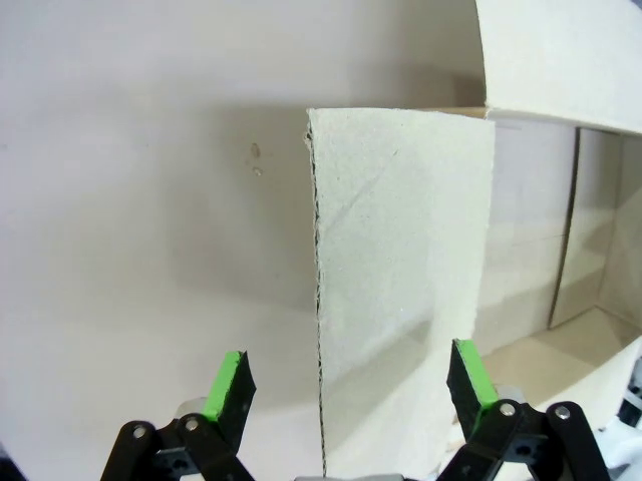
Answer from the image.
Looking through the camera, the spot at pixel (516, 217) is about 12 in away.
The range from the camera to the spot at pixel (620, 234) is 15 in.
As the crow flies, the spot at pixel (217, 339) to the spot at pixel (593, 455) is 10 in.
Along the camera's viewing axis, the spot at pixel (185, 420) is 4 in out.
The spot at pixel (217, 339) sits 11 in from the camera.
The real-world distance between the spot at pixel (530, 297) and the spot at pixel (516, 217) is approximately 4 in.
